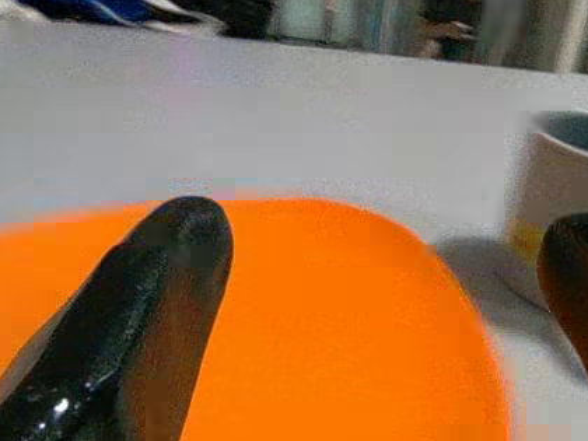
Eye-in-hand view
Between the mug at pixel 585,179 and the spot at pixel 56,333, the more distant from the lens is the mug at pixel 585,179.
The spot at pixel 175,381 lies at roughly 7.9 cm from the camera.
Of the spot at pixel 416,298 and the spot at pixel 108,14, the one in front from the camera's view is the spot at pixel 416,298.
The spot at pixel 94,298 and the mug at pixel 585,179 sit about 21.1 cm from each other.
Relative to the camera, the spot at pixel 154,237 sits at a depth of 8.0 cm.
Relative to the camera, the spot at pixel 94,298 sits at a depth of 6.9 cm.
